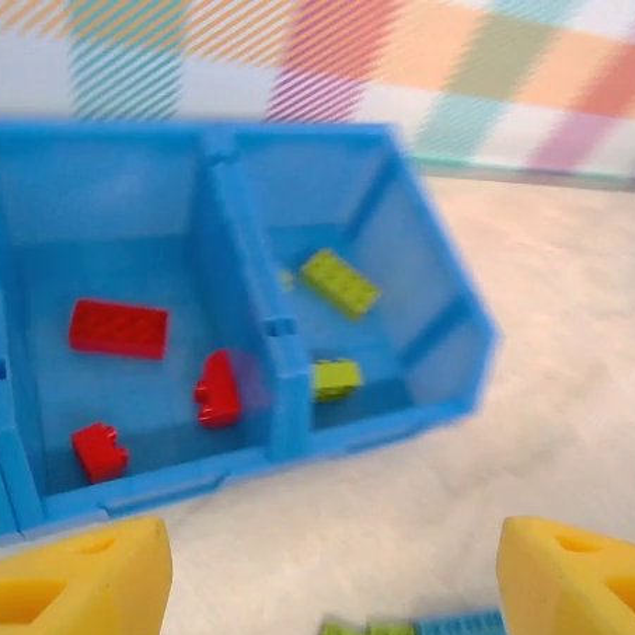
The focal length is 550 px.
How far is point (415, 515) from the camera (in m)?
0.418
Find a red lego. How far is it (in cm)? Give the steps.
Pixel: (108, 328)
Edges: (70, 323), (166, 334)
Span in the image = √((166 - 70)² + (334 - 323)²) = 97 px
True span ≈ 6.5 cm
Distance = focal length × true span / span in the image = 550 × 6.5 / 97 = 36.9 cm
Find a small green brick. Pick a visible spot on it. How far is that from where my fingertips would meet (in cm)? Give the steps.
Where the fingertips would meet: pixel (334, 546), depth ≈ 9.3 cm
Small green brick: pixel (330, 276), depth ≈ 47.3 cm
Forward = object depth - fingertip depth = 47.3 - 9.3 = 38.0 cm
Right of the fingertips ≈ -0.1 cm
Down from the fingertips ≈ -8.8 cm
Total distance = √(forward² + right² + down²) = √(38.0² + (-0.1)² + (-8.8)²) = 39.0 cm
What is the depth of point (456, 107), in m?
0.590
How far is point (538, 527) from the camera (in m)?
0.083
